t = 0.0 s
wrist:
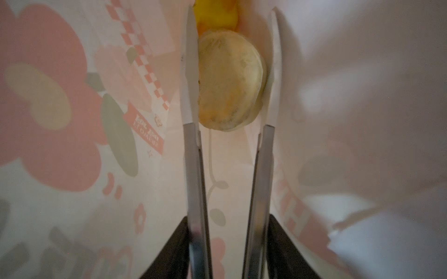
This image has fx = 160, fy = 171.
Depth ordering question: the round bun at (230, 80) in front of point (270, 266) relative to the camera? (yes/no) No.
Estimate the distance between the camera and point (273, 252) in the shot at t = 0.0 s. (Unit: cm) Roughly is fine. About 7 centimeters.
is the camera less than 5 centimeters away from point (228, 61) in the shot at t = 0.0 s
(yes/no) No.
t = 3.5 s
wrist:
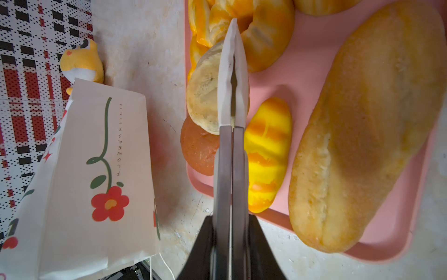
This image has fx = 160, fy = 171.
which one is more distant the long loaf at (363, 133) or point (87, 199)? Point (87, 199).
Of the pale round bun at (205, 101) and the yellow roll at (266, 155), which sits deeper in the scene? The yellow roll.
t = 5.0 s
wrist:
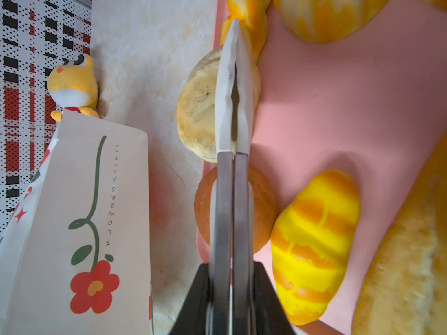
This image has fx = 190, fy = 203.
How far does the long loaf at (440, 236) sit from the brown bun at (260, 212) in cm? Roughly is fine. About 11 centimeters.
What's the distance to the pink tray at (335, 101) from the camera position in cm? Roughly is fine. About 16 centimeters.
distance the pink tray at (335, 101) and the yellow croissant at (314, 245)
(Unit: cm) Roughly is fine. About 11 centimeters.
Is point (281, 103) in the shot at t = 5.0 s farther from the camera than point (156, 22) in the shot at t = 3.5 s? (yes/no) No.
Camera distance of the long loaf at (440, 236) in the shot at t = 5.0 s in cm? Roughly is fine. About 10 centimeters.
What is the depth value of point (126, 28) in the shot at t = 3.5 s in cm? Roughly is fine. About 37 centimeters.
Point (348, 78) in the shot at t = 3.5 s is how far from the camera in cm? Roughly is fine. About 11 centimeters.
